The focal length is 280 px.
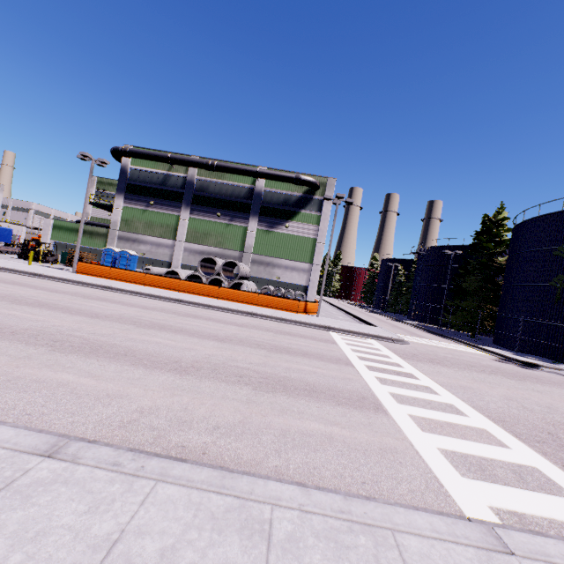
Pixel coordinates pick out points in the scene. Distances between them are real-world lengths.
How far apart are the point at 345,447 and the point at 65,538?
388 cm

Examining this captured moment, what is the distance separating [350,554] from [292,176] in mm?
31310

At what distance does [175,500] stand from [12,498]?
4.62 ft

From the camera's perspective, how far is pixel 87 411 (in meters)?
4.53

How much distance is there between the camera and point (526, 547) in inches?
117

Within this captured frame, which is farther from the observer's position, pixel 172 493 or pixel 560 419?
pixel 560 419

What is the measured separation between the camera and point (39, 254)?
3002 cm

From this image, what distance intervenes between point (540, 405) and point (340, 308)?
33290mm

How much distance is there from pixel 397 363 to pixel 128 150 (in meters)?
34.4

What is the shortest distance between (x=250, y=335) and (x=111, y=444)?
8.94m

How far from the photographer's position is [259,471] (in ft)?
12.7

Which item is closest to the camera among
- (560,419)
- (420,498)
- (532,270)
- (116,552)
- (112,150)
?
(116,552)

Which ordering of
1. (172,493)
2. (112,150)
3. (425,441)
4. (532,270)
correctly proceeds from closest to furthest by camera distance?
(172,493) < (425,441) < (532,270) < (112,150)

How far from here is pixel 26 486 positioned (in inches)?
106

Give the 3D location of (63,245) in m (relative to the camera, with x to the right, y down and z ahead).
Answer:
(-26.04, -4.35, 33.53)

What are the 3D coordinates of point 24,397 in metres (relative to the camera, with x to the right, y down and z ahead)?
(-4.24, 1.89, 4.64)

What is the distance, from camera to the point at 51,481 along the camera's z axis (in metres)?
2.78

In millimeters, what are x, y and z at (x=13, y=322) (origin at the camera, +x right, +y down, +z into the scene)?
(-8014, 1224, 8422)

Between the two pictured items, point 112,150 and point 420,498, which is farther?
point 112,150

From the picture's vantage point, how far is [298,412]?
582 cm

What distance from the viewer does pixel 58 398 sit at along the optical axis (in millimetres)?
4766

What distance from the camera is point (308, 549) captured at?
2543mm

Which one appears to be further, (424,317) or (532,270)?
(424,317)
